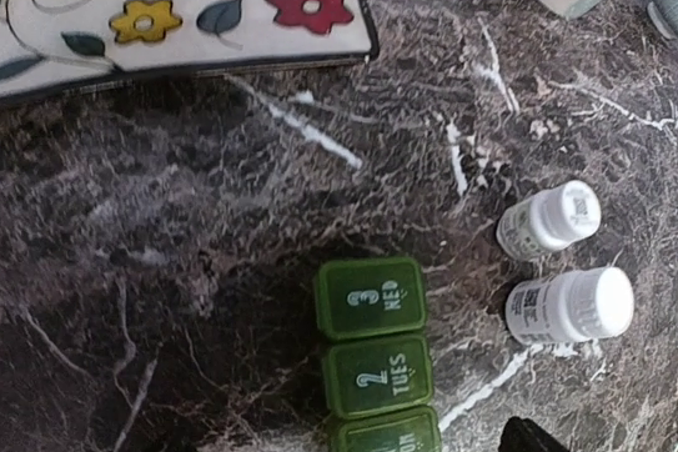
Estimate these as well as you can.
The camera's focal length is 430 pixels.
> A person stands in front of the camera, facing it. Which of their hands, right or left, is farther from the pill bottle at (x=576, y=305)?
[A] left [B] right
[B] right
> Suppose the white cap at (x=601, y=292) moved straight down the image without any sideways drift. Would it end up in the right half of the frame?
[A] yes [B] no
[A] yes
